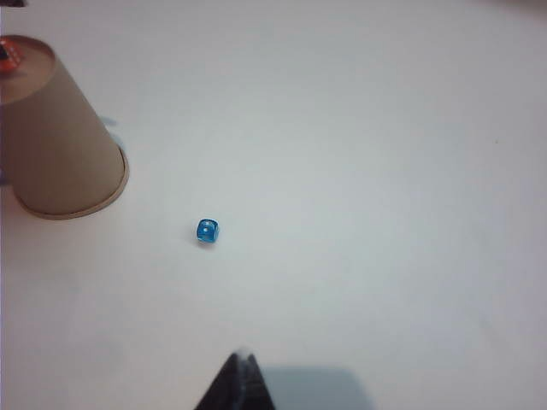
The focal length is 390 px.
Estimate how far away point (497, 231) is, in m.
0.28
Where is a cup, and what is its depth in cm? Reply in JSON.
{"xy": [55, 145], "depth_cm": 21.6}
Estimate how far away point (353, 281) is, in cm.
25.2
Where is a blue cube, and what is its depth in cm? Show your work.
Pixel: (208, 231)
Opposite edges: (205, 243), (210, 218)
Apparent span = √((210 - 205)² + (243 - 218)²) = 25 px
Real span ≈ 1.6 cm
Depth = focal length × real span / apparent span = 390 × 1.6 / 25 = 25.0 cm
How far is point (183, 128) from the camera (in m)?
0.31
